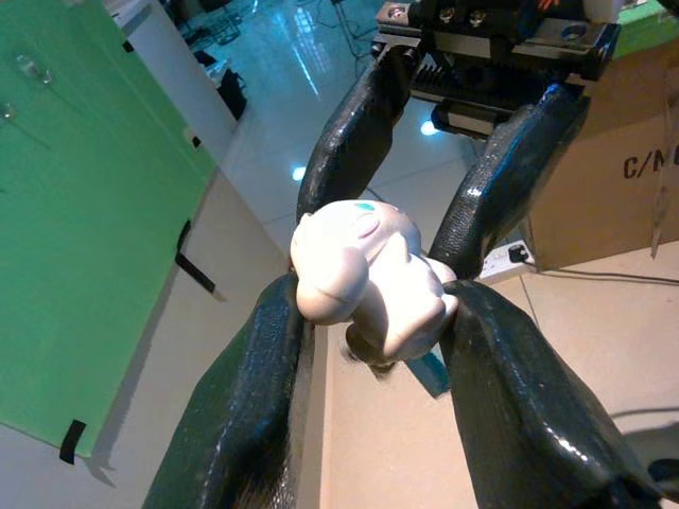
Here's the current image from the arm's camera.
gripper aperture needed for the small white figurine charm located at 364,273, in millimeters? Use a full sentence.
The small white figurine charm located at 364,273 is approximately 36 mm in width.
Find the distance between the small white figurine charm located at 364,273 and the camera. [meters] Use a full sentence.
Seen from the camera, the small white figurine charm located at 364,273 lies at a depth of 0.083 m.
